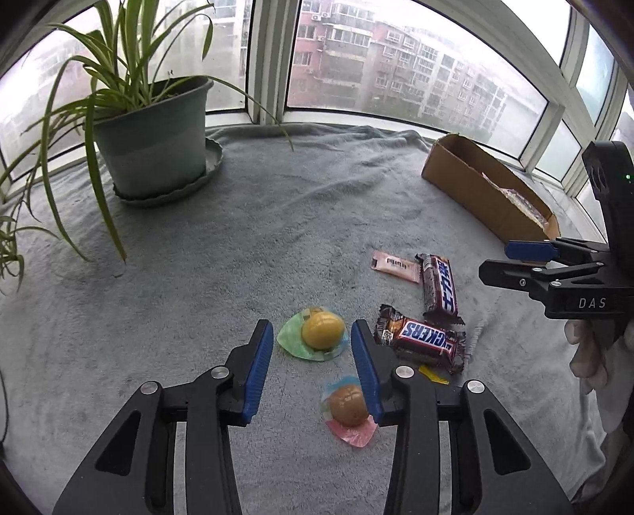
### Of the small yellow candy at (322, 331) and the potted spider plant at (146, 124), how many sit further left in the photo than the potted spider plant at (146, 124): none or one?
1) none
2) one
1)

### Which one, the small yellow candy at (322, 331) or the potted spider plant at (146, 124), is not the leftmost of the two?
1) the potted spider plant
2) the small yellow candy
2)

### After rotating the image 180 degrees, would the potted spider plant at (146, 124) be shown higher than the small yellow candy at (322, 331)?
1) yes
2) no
2)

